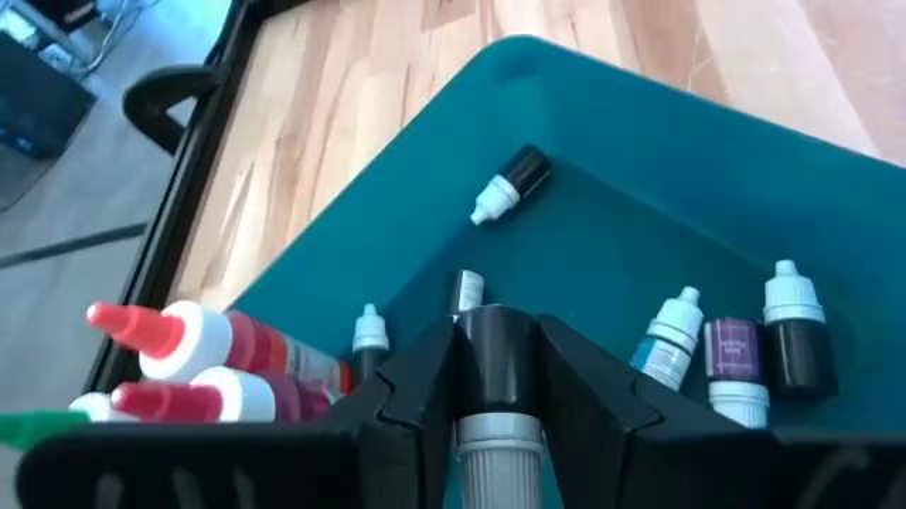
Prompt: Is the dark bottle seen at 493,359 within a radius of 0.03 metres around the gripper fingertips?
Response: yes

